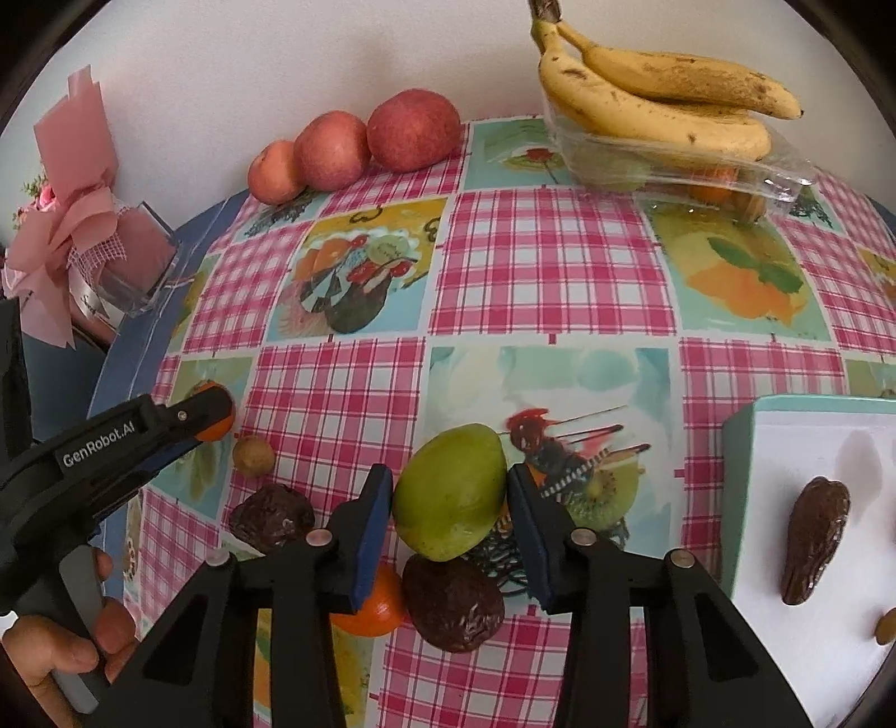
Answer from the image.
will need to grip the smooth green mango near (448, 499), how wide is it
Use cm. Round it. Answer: about 3 cm
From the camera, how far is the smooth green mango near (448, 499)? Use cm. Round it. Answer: about 10 cm
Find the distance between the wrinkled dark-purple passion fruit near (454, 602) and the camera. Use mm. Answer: about 102 mm
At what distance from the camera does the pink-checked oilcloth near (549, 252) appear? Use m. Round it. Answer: about 0.17 m
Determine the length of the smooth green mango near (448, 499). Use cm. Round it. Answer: about 5 cm
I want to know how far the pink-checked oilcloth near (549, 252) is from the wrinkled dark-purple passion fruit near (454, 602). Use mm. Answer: about 171 mm
